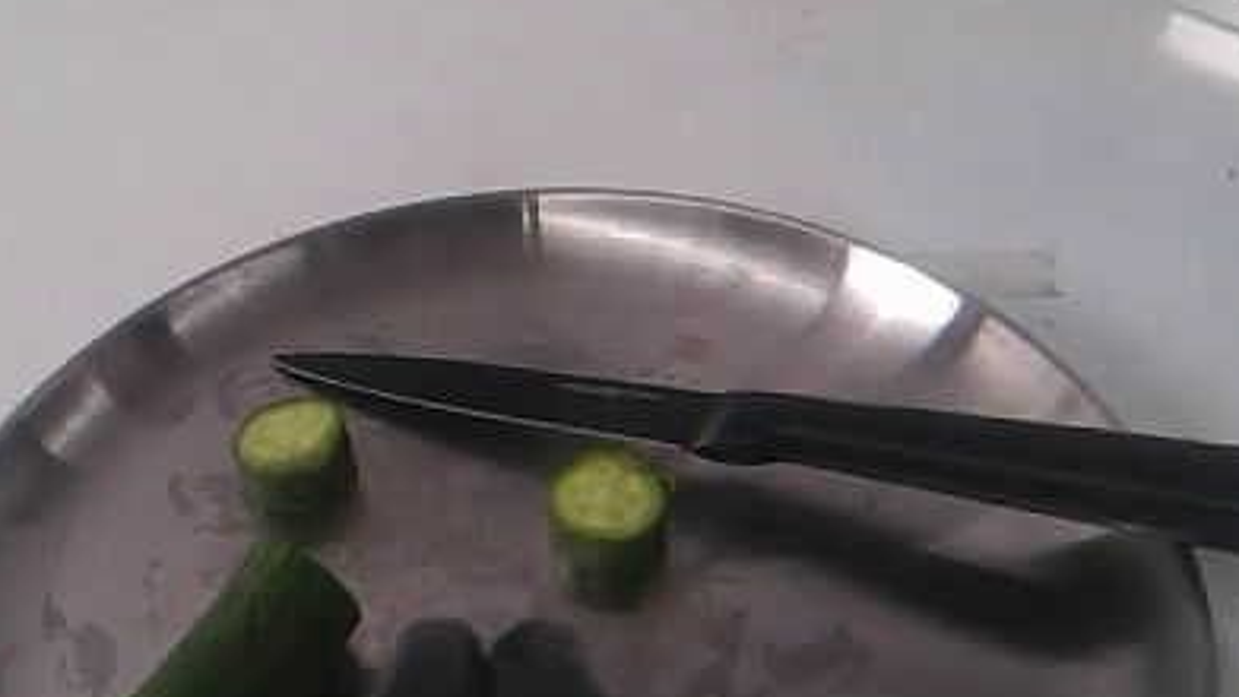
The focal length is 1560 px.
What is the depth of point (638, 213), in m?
0.422
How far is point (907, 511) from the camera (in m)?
0.336
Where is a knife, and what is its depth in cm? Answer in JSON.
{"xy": [1221, 498], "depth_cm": 29.7}
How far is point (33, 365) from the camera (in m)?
0.408
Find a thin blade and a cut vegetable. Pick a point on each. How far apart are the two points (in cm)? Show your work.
Thin blade: pixel (575, 403), depth ≈ 36.4 cm
Cut vegetable: pixel (609, 498), depth ≈ 33.1 cm
Offset across the image ≈ 1.9 cm
Depth offset = 36.4 - 33.1 = 3.3 cm
Total distance = √(offset across the image² + depth offset²) = √(1.9² + 3.3²) = 3.8 cm
